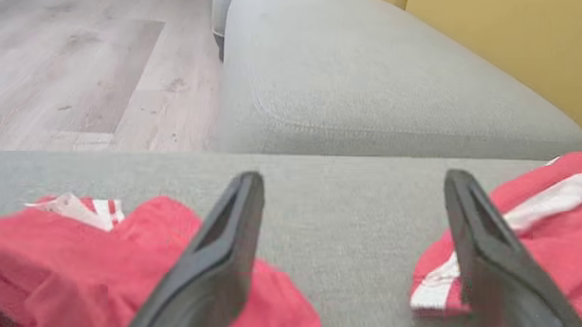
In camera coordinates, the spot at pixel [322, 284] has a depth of 27 centimeters.
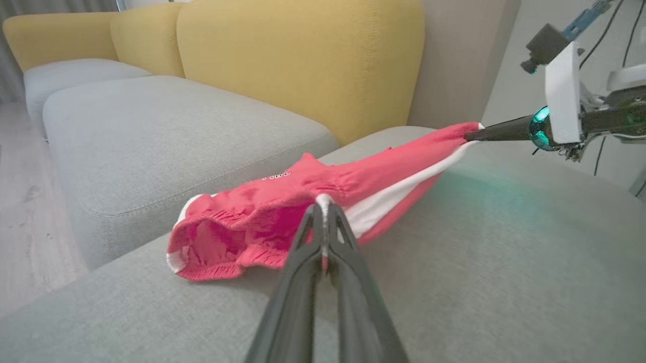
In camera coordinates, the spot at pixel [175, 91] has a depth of 83 centimeters.
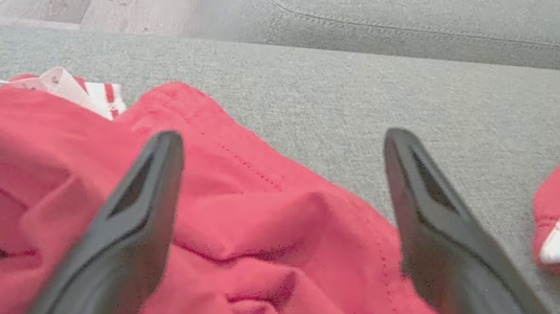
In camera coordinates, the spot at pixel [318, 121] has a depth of 26 centimeters.
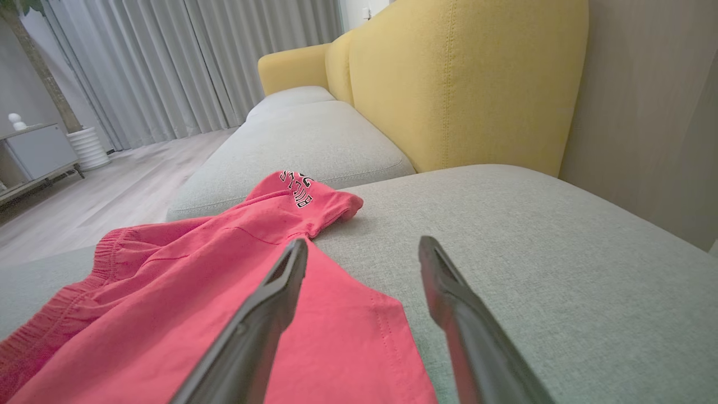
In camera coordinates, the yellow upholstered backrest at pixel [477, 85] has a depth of 49 centimeters.
